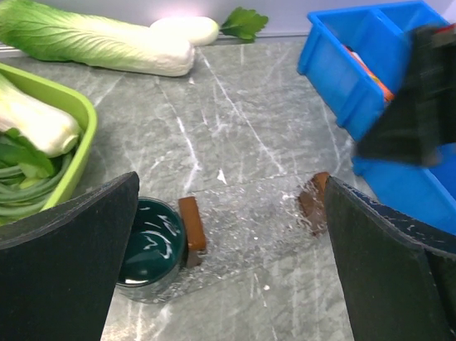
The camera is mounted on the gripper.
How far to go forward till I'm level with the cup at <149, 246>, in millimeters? about 68 millimeters
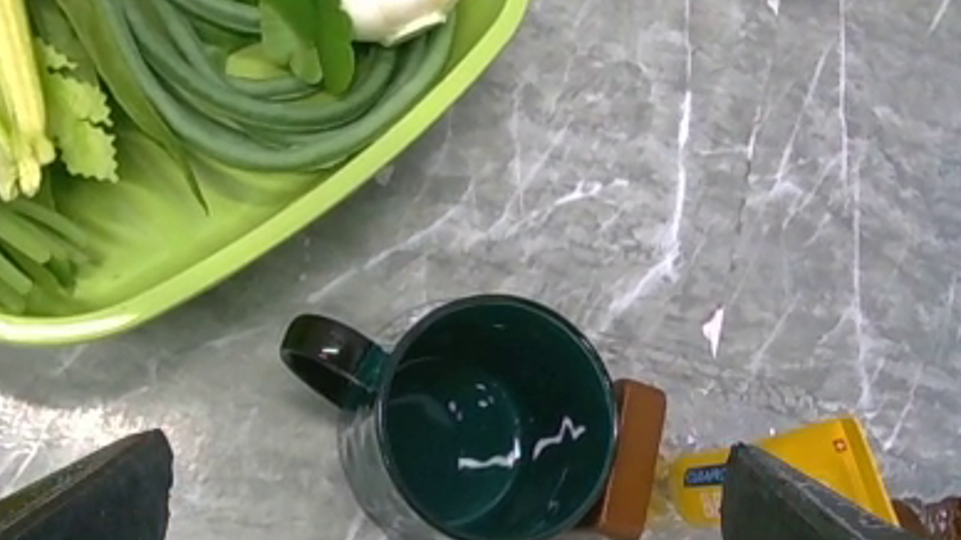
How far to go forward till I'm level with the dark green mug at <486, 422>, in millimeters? about 158 millimeters
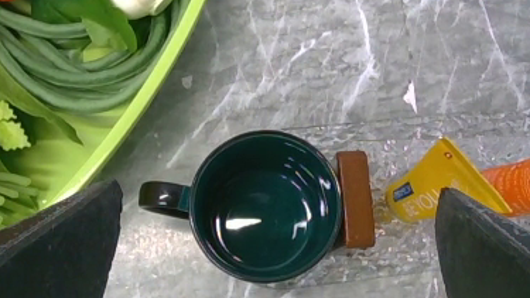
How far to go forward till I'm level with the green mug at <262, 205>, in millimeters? about 129 millimeters
